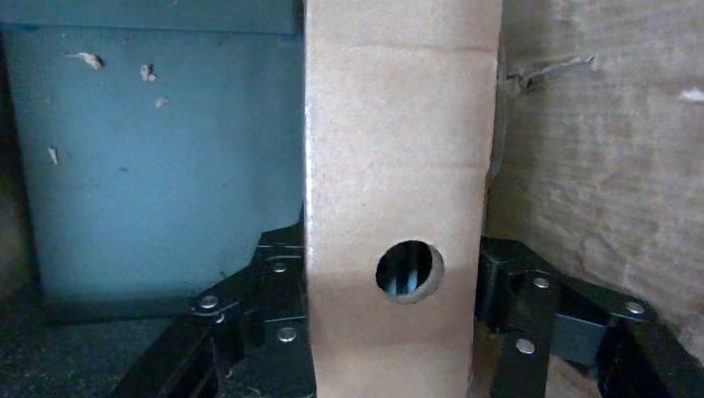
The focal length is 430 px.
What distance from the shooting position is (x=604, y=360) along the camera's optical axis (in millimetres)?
103

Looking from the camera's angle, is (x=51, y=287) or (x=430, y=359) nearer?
(x=430, y=359)

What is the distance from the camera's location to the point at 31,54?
0.752 ft

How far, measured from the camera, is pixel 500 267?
0.403 feet

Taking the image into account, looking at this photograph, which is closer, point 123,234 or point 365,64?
point 365,64

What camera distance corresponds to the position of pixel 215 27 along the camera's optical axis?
0.23 metres

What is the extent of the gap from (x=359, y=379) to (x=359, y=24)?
0.333ft

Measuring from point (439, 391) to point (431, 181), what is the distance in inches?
2.57

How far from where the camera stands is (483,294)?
0.422 ft

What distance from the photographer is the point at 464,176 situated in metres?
0.12

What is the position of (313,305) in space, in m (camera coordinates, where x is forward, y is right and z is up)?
(0.122, -0.011, -0.031)

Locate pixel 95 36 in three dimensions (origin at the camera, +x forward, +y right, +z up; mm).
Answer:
(231, -140, 89)

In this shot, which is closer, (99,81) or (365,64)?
(365,64)

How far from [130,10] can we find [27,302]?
204 mm

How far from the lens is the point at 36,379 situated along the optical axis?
206 millimetres

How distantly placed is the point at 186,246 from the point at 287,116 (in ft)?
0.34

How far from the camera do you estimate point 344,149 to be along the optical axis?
0.12 meters

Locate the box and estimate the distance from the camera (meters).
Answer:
(401, 195), 0.122 meters
